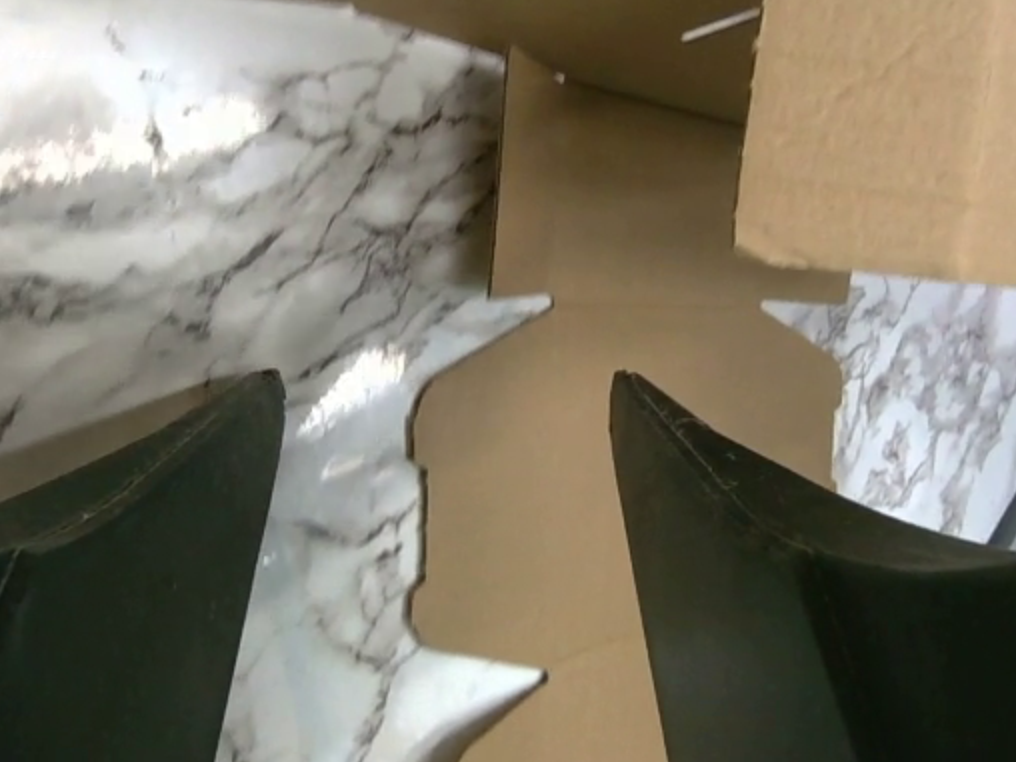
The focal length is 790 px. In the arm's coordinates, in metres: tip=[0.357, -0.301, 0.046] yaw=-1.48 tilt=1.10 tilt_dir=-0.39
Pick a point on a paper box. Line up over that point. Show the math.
Paper box: at (905, 119)
Going straight down, the gripper lands at: (358, 383)
Offset right in the picture: about 0.040 m
Offset up in the picture: about 0.047 m
Picture right, in the arm's axes = (cos(yaw), sin(yaw)) = (cos(-1.48), sin(-1.48)) = (0.091, -0.996)
Picture up, in the arm's axes = (-sin(yaw), cos(yaw)) = (0.996, 0.091)
Move = offset right * picture right + offset up * picture up = 0.040 * (0.091, -0.996) + 0.047 * (0.996, 0.091) = (0.050, -0.036) m
New position = tip + move = (0.357, -0.301) + (0.050, -0.036) = (0.407, -0.337) m
Distance to move = sqrt(0.050^2 + (-0.036)^2) = 0.062 m
Lined up to begin with (within 0.02 m)? 0.062 >= 0.02, so no
